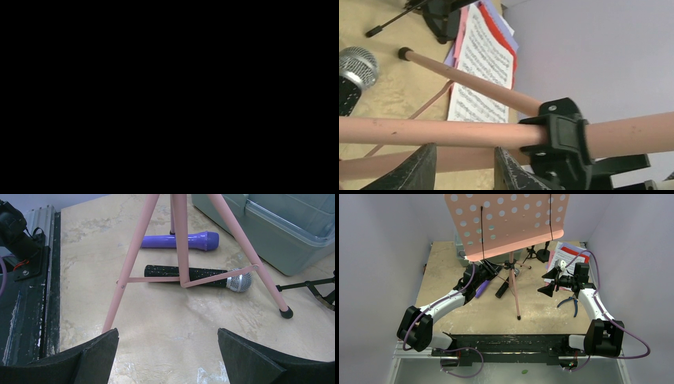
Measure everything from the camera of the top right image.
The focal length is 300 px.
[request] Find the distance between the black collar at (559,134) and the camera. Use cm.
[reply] ~15.2 centimeters
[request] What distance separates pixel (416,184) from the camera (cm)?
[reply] ~10.0 centimeters
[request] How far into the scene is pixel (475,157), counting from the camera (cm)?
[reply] ~16.5 centimeters
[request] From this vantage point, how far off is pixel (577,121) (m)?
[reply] ~0.163 meters
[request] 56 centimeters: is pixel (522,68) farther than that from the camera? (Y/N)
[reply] Y
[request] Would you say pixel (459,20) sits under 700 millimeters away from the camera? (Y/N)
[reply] Y
